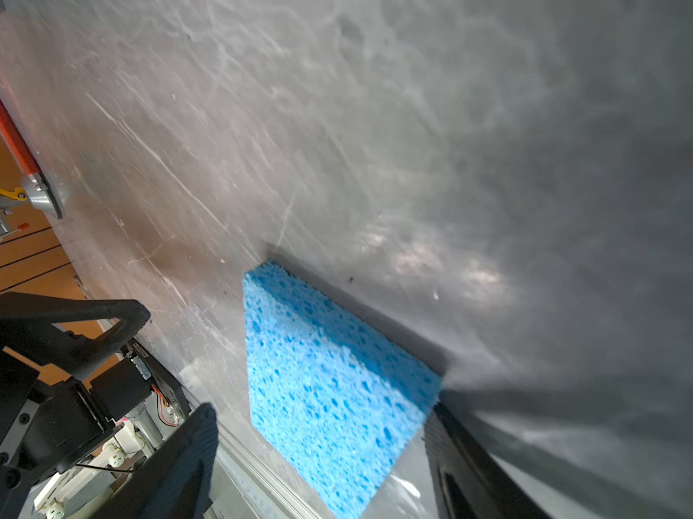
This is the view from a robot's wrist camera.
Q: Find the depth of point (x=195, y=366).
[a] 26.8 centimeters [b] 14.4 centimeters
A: [a]
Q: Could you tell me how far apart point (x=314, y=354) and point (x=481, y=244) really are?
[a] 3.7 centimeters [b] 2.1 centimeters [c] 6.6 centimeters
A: [c]
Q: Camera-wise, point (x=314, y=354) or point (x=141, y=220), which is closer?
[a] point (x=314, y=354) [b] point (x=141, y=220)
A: [a]
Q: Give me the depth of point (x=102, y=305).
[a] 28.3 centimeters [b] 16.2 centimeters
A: [b]
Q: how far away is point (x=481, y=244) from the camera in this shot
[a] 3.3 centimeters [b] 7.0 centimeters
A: [b]
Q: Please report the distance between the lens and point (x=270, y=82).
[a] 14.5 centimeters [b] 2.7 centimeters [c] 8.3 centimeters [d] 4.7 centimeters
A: [c]
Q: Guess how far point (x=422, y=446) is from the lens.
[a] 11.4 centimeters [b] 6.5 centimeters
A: [a]
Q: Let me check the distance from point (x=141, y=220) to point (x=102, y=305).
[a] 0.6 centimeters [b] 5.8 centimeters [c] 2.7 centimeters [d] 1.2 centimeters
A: [b]
